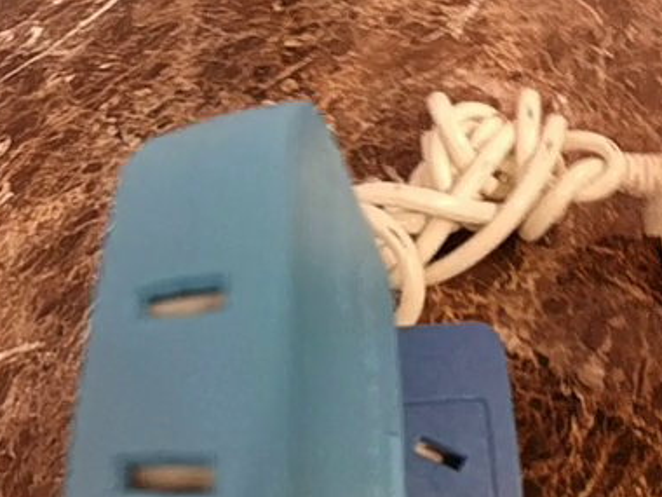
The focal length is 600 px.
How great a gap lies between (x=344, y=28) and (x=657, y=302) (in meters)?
0.204

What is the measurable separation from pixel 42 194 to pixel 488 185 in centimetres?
19.2

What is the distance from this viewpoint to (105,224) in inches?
9.35

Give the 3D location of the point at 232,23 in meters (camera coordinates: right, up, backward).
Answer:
(-0.053, 0.125, -0.314)

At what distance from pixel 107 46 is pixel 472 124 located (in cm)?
22.2

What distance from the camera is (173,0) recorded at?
0.336 meters

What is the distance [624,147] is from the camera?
0.246 meters

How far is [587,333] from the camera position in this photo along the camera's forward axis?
197 mm

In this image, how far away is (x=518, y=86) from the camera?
0.888ft

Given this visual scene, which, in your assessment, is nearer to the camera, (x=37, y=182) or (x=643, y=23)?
(x=37, y=182)

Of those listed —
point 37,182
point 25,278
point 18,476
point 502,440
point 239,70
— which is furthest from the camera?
point 239,70

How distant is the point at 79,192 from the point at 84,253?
0.035 metres

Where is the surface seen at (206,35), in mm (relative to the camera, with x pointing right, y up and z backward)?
(-67, 117, -310)

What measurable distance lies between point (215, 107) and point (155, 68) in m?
0.052

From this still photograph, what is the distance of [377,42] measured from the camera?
29.4 cm

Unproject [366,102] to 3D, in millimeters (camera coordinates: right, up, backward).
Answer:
(17, 67, -269)

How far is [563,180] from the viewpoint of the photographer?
0.625 feet

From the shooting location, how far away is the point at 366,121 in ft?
0.858

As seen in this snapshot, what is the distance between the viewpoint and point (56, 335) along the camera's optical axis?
20.8 cm

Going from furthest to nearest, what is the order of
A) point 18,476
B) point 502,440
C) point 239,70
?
point 239,70 > point 18,476 > point 502,440

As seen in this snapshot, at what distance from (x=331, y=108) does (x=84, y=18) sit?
0.616ft

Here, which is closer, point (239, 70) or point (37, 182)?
point (37, 182)

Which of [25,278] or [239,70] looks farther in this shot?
[239,70]
